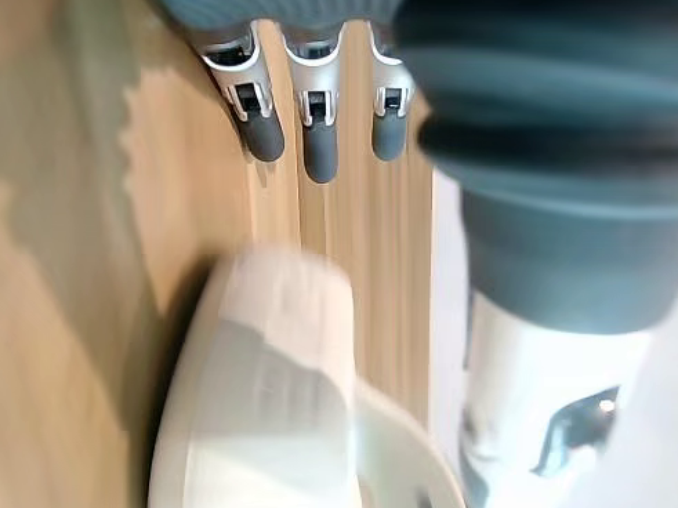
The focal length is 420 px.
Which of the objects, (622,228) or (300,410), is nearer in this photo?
(622,228)

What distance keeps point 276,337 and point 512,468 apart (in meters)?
0.055

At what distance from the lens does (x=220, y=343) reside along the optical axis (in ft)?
0.303

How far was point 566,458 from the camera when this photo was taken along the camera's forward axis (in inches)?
2.71

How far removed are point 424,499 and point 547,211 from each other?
116mm

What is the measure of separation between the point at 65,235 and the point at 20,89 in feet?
0.053

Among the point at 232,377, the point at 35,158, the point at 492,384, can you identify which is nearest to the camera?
the point at 35,158

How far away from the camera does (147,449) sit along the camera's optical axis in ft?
0.274

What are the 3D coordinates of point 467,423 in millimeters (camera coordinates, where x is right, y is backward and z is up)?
(22, -74, -29)

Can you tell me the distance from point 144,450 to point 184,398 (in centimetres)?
1.5

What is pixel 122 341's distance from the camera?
6.9 cm

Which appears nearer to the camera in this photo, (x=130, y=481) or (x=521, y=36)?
(x=521, y=36)

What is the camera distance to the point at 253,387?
8.8 cm

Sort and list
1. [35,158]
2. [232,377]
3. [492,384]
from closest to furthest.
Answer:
1. [35,158]
2. [492,384]
3. [232,377]

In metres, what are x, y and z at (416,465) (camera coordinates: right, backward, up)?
(0.024, -0.132, -0.066)

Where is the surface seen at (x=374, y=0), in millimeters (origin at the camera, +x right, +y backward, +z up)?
(6, -72, 44)

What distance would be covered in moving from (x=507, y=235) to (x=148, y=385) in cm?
7.1

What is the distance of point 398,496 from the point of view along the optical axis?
0.131 metres

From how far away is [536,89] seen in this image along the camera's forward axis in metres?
0.046

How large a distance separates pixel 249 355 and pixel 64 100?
0.200 feet

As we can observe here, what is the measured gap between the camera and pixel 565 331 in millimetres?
52

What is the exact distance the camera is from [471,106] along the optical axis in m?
0.051
